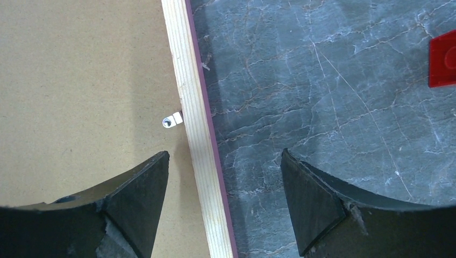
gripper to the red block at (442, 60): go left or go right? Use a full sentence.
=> Relative to the gripper, the red block at (442, 60) is on the right.
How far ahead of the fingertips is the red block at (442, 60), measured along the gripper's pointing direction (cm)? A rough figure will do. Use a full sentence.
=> Moving straight along its axis, the tool tip reaches the level of the red block at (442, 60) after 4 centimetres.
